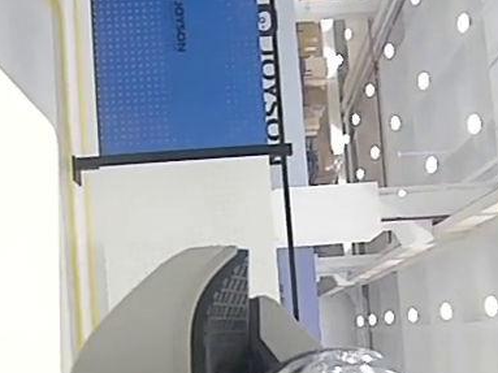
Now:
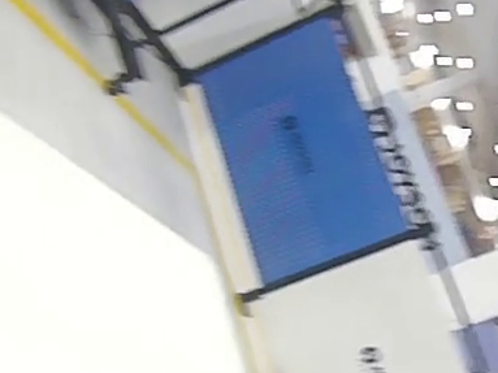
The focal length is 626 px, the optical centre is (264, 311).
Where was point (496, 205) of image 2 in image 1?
[343, 141]
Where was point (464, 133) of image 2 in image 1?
[338, 60]
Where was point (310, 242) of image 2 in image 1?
[161, 124]
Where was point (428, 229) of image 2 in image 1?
[281, 146]
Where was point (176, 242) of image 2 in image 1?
[24, 104]
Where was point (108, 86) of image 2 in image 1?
out of view
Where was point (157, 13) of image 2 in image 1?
out of view
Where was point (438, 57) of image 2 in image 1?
out of view
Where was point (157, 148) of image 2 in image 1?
out of view
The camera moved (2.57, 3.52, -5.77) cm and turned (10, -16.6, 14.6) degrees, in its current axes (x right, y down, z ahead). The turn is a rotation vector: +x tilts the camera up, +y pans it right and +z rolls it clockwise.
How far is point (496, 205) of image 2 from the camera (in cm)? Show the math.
Same point in image 1: (343, 141)
Lens distortion: small
Corrected for the turn = (343, 141) rotated by (-10, 16.6, -14.6) degrees = (497, 207)
Disparity in y = 207 - 205 = 2 px, too small to triangulate
Estimated depth ≈ 731.1 cm
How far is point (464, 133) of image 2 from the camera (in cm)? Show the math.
Same point in image 1: (338, 60)
Lens distortion: small
Corrected for the turn = (338, 60) rotated by (-10, 16.6, -14.6) degrees = (467, 134)
Disparity in x = 467 - 464 = 3 px, too small to triangulate
Estimated depth ≈ 746.7 cm
